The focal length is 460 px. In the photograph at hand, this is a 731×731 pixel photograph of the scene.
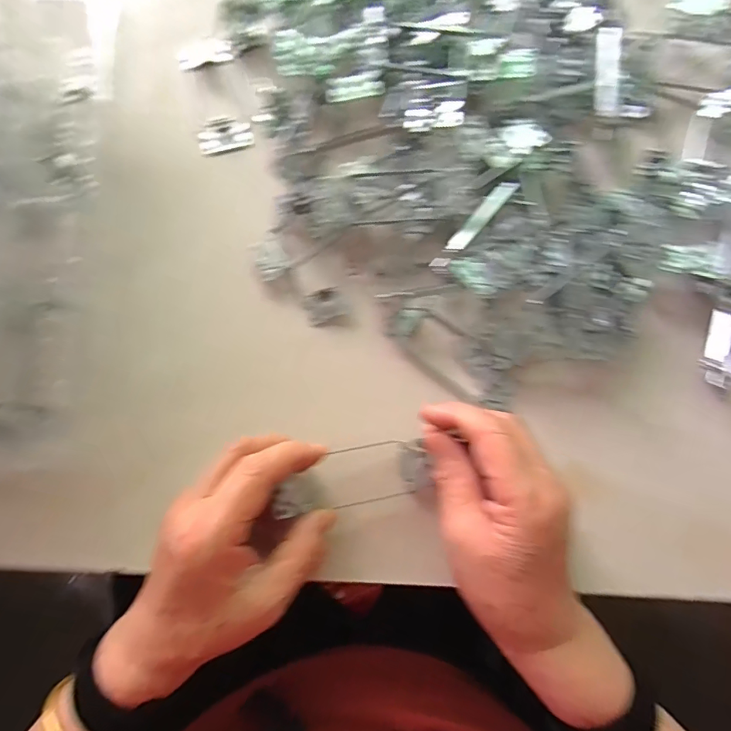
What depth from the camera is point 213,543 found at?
0.238 meters

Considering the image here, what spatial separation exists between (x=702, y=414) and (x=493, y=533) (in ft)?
0.653

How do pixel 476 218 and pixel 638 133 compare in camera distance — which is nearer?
pixel 476 218

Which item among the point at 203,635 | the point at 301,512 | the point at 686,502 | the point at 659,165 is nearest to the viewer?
the point at 203,635

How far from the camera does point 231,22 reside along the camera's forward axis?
15.46 inches

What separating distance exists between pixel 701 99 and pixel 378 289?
0.997ft

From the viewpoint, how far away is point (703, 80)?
37.7 centimetres

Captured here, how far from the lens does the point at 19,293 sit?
11.93 inches

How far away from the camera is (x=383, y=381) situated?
0.343 m

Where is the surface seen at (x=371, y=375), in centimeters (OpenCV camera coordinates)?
(0.5, 0.8, 34.5)

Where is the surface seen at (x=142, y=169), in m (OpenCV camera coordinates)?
(-0.165, -0.144, 0.349)

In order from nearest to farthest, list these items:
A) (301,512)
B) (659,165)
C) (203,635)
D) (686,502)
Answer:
(203,635)
(301,512)
(686,502)
(659,165)

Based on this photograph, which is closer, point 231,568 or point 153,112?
point 231,568

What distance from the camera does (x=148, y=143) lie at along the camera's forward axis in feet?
1.158

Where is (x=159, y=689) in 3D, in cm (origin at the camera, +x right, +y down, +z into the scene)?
(-11.4, 18.1, 25.4)

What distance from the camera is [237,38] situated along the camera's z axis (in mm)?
399

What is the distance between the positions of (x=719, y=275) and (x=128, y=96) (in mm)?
443

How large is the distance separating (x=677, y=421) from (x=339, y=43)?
14.83 inches

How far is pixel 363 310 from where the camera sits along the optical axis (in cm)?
34.4

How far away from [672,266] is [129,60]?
429 mm

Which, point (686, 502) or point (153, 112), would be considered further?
point (153, 112)

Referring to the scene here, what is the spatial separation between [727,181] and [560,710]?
37.0 cm

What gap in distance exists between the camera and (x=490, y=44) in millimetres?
340
